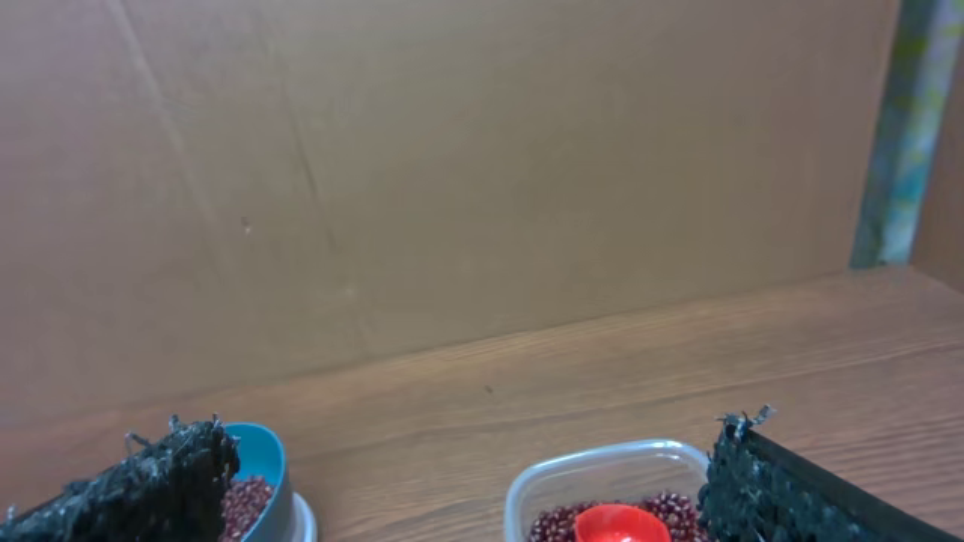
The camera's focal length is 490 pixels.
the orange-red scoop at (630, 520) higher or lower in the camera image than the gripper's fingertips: lower
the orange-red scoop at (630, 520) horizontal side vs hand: right
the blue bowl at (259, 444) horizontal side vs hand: left
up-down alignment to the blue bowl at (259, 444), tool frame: 26.2 cm down
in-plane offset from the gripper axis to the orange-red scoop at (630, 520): 11.2 cm to the right, 25.0 cm down
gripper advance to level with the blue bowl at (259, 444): 26.7 cm
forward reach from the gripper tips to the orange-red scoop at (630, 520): 18.1 cm
